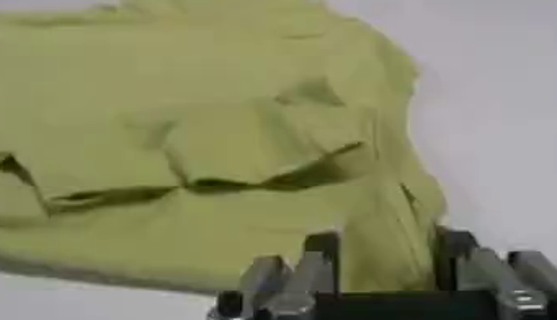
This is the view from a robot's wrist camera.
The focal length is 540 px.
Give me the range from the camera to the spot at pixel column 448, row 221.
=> 24.6 centimeters
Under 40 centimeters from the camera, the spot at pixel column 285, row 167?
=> yes
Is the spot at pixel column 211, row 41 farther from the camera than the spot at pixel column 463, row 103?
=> yes
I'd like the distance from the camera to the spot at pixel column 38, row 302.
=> 22.9 centimeters
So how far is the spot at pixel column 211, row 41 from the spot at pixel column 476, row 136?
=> 21.9 centimeters
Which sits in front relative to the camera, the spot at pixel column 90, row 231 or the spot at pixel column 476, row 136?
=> the spot at pixel column 90, row 231
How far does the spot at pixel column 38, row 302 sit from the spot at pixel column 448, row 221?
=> 17.2 centimeters
